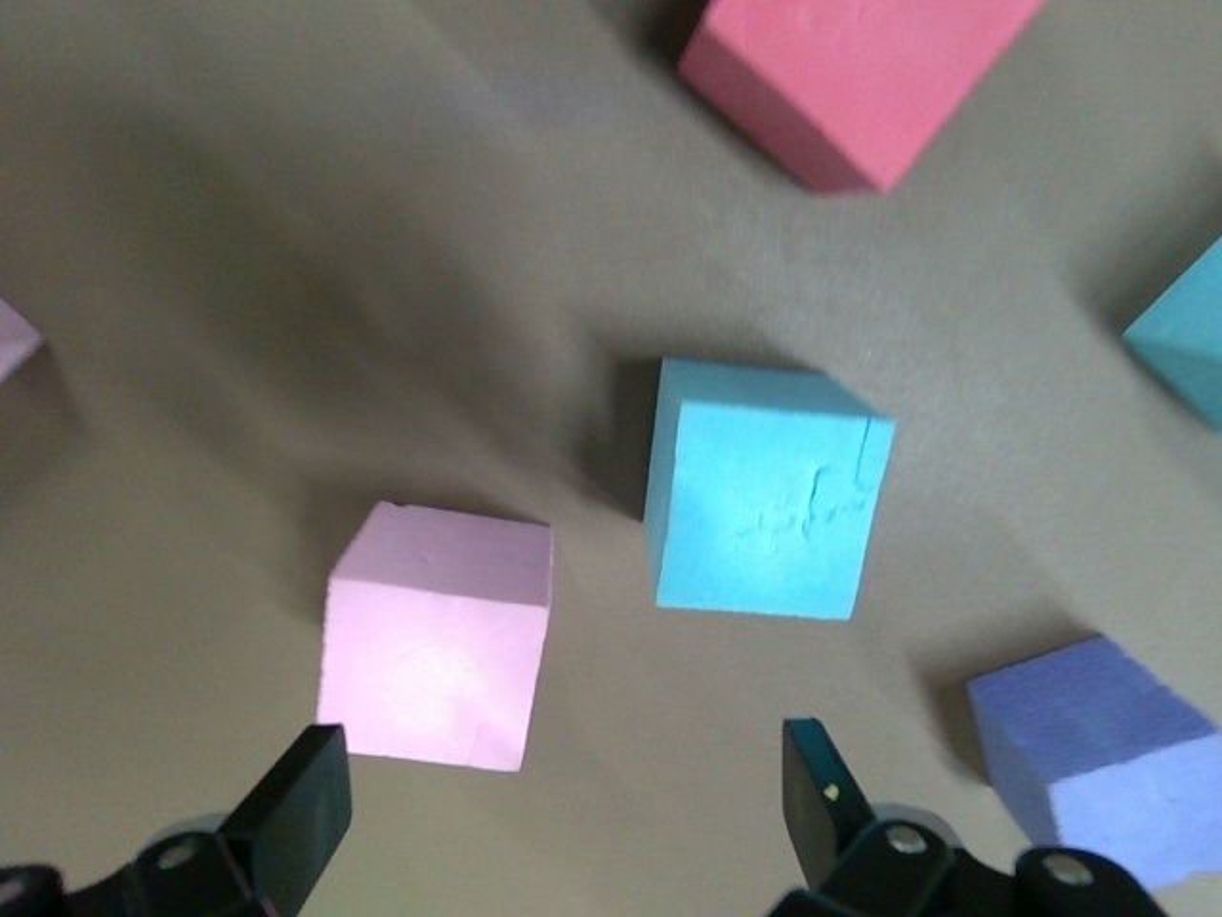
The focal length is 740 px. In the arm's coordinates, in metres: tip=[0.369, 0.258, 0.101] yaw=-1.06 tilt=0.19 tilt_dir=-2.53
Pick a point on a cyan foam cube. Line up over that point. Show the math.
Cyan foam cube: at (770, 457)
Spot straight below the gripper: (576, 535)
Gap right in the picture ≈ 0.055 m
Gap up in the picture ≈ 0.046 m
Picture right, in the arm's axes = (cos(yaw), sin(yaw)) = (cos(-1.06), sin(-1.06)) = (0.489, -0.872)
Picture up, in the arm's axes = (-sin(yaw), cos(yaw)) = (0.872, 0.489)
Move = gap right × picture right + gap up × picture up = 0.055 × (0.489, -0.872) + 0.046 × (0.872, 0.489) = (0.067, -0.025) m
New position = tip + move = (0.369, 0.258) + (0.067, -0.025) = (0.436, 0.233) m
Distance to move = √(0.067² + (-0.025)²) = 0.072 m
Already lined up (within 0.02 m)? 0.072 ≥ 0.02, so no
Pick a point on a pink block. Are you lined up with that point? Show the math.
Pink block: at (842, 86)
Spot straight below the gripper: (576, 535)
Gap right in the picture ≈ 0.067 m
Gap up in the picture ≈ 0.138 m
Picture right, in the arm's axes = (cos(yaw), sin(yaw)) = (cos(-1.06), sin(-1.06)) = (0.489, -0.872)
Picture up, in the arm's axes = (-sin(yaw), cos(yaw)) = (0.872, 0.489)
Move = gap right × picture right + gap up × picture up = 0.067 × (0.489, -0.872) + 0.138 × (0.872, 0.489) = (0.153, 0.009) m
New position = tip + move = (0.369, 0.258) + (0.153, 0.009) = (0.522, 0.267) m
Distance to move = √(0.153² + 0.009²) = 0.153 m
Lined up (within 0.02 m)? 0.153 ≥ 0.02, so no
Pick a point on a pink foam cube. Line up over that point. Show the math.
Pink foam cube: at (440, 597)
Spot straight below the gripper: (576, 535)
Gap right in the picture ≈ -0.036 m
Gap up in the picture ≈ 0.007 m (measured parallel to the ground, though from here the point appears below the landing spot)
Picture right, in the arm's axes = (cos(yaw), sin(yaw)) = (cos(-1.06), sin(-1.06)) = (0.489, -0.872)
Picture up, in the arm's axes = (-sin(yaw), cos(yaw)) = (0.872, 0.489)
Move = gap right × picture right + gap up × picture up = -0.036 × (0.489, -0.872) + 0.007 × (0.872, 0.489) = (-0.011, 0.035) m
New position = tip + move = (0.369, 0.258) + (-0.011, 0.035) = (0.358, 0.293) m
Distance to move = √((-0.011)² + 0.035²) = 0.037 m
Already lined up (within 0.02 m)? 0.037 ≥ 0.02, so no
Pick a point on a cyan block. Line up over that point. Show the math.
Cyan block: at (1177, 333)
Spot straight below the gripper: (576, 535)
Gap right in the picture ≈ 0.193 m
Gap up in the picture ≈ 0.074 m
Picture right, in the arm's axes = (cos(yaw), sin(yaw)) = (cos(-1.06), sin(-1.06)) = (0.489, -0.872)
Picture up, in the arm's axes = (-sin(yaw), cos(yaw)) = (0.872, 0.489)
Move = gap right × picture right + gap up × picture up = 0.193 × (0.489, -0.872) + 0.074 × (0.872, 0.489) = (0.159, -0.132) m
New position = tip + move = (0.369, 0.258) + (0.159, -0.132) = (0.528, 0.126) m
Distance to move = √(0.159² + (-0.132)²) = 0.207 m
Already lined up (within 0.02 m)? 0.207 ≥ 0.02, so no
